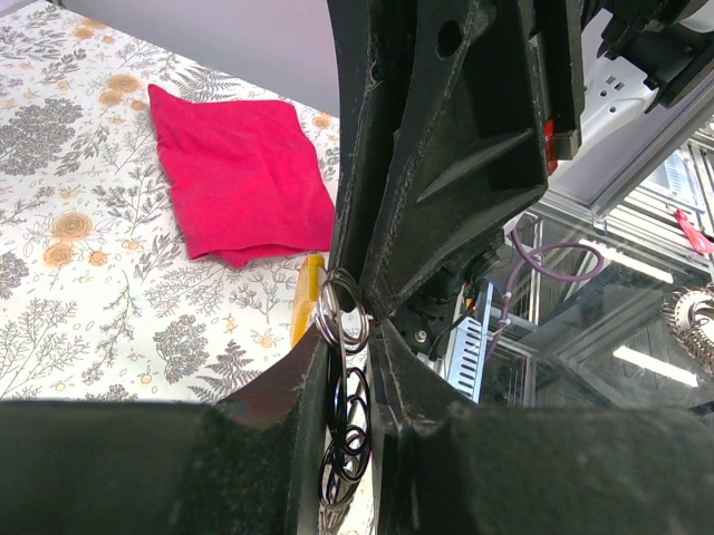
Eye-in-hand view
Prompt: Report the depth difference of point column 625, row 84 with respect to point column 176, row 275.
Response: -0.079 meters

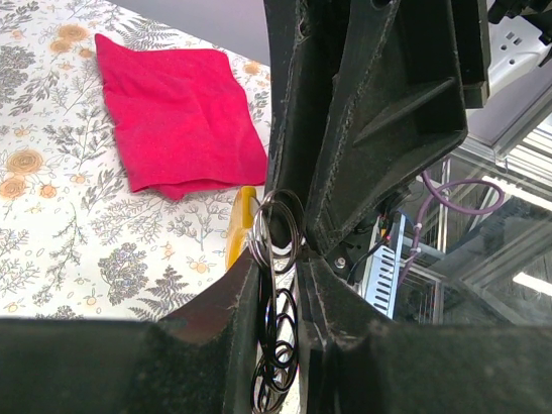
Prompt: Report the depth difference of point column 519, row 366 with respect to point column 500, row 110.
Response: -0.662 meters

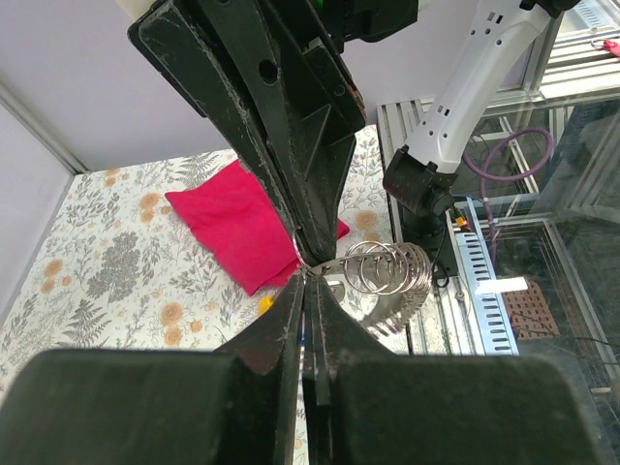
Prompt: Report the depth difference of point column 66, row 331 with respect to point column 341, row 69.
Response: 0.447 meters

